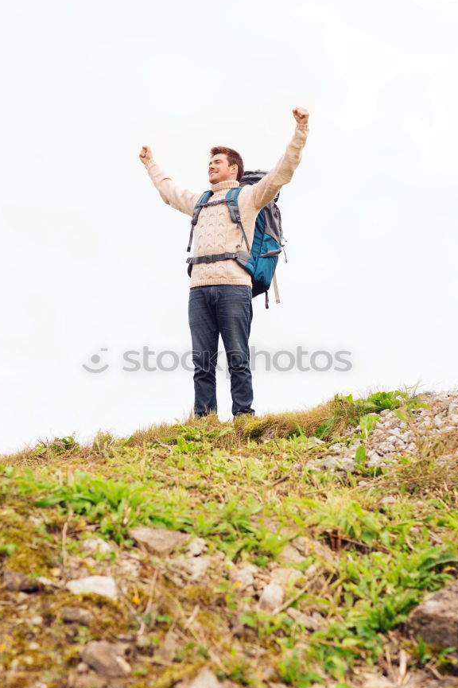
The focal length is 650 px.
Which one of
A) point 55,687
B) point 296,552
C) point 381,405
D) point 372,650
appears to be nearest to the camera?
point 55,687

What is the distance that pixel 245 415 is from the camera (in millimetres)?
8934

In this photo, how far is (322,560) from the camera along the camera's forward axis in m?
4.10

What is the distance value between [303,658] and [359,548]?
1320 millimetres

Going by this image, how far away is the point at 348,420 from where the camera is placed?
8247 millimetres

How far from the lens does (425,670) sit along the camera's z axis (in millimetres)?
3347

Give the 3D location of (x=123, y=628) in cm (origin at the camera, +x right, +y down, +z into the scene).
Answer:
(-52, 140, 316)

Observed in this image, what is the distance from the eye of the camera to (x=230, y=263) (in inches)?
359

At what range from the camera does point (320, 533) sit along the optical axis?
4.45m

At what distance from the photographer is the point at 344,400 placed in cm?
865

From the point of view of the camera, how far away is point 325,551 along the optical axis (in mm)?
4268

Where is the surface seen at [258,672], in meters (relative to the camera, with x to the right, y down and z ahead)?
(0.14, 1.58, 3.11)

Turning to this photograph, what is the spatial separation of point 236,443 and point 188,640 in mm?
4864

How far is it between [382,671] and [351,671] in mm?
170

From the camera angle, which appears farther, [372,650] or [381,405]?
[381,405]

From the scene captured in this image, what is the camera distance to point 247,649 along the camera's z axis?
3253 mm

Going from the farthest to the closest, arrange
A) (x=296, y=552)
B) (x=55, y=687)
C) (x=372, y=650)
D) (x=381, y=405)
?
(x=381, y=405) > (x=296, y=552) > (x=372, y=650) > (x=55, y=687)

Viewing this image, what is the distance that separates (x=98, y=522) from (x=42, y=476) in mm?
953

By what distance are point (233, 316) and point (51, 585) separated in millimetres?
5971

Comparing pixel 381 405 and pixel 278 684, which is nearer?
pixel 278 684

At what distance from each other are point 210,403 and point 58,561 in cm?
592

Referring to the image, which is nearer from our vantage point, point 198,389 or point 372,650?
point 372,650

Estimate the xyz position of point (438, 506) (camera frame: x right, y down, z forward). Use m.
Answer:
(1.75, 1.36, 5.48)
